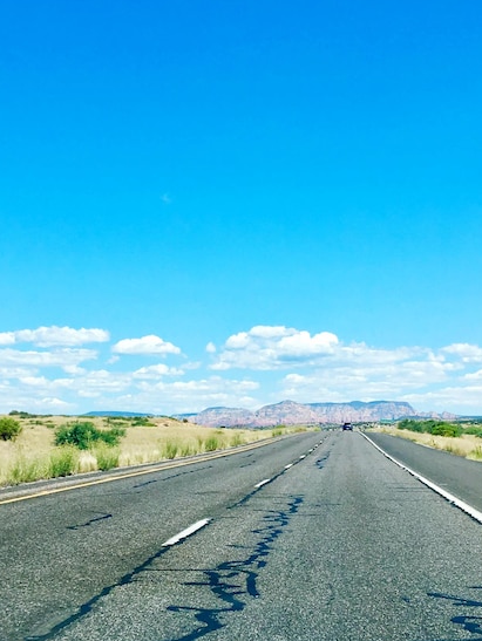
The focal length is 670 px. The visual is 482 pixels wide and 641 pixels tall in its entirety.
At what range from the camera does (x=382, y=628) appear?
4670 mm

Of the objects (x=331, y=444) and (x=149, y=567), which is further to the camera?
(x=331, y=444)

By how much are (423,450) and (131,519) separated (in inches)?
1170

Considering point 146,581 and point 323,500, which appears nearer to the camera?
point 146,581

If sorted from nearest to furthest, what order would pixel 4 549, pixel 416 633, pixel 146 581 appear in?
pixel 416 633 < pixel 146 581 < pixel 4 549

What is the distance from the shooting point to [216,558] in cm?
720

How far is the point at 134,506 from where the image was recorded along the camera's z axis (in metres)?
11.5

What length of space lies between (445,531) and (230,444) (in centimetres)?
3690

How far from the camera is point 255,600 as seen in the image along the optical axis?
18.0 ft

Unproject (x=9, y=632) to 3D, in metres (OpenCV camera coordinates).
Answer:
(-1.60, 2.16, 4.60)

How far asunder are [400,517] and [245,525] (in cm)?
261

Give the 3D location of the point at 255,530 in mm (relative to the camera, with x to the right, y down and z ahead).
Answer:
(192, 2858, 9052)

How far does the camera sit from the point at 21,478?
1696 centimetres

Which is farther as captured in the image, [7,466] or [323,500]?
[7,466]

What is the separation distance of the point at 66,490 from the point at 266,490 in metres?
4.29

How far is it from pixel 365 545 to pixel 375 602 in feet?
8.47

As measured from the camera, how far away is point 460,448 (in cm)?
3526

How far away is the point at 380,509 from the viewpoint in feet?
37.4

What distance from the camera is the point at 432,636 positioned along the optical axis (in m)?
4.52

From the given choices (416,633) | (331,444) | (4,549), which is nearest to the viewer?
(416,633)

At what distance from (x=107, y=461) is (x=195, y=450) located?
12.7 m

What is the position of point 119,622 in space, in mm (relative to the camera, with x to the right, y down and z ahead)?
(-881, 2189, 4805)

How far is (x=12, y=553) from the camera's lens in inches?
288
